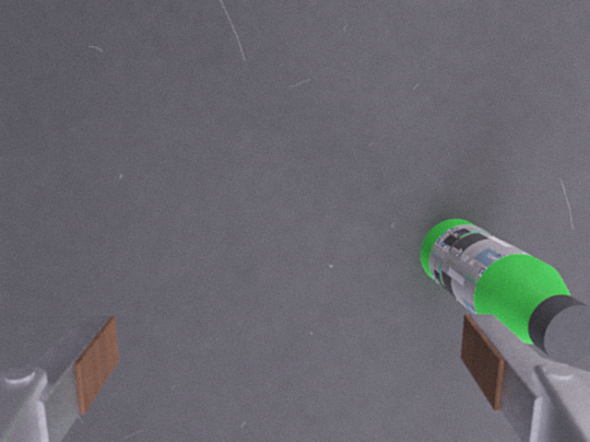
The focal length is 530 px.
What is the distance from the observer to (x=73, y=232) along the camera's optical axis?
0.320m

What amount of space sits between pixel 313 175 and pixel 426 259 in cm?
9.5

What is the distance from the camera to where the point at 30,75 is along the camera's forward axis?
0.295 meters

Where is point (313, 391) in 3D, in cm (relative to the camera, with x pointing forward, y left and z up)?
(37.8, -1.3, -12.1)

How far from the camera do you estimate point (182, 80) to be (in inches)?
12.16

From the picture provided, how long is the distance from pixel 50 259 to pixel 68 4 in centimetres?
14.7

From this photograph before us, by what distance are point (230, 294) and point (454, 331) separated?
165 mm

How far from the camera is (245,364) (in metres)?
0.363

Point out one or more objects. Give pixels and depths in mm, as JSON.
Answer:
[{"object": "bottle", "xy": [508, 288], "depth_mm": 271}]

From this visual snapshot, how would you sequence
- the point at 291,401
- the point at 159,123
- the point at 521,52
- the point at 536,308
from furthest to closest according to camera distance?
1. the point at 291,401
2. the point at 521,52
3. the point at 159,123
4. the point at 536,308

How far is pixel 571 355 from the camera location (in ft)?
0.821

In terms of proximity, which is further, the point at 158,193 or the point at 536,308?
the point at 158,193

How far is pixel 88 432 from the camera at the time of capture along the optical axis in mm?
356

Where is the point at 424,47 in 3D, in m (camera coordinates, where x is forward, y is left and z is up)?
(0.328, -0.080, 0.107)

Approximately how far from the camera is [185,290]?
0.342 meters

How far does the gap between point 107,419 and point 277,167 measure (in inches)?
8.03

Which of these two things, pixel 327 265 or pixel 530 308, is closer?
pixel 530 308

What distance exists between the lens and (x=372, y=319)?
0.371 m
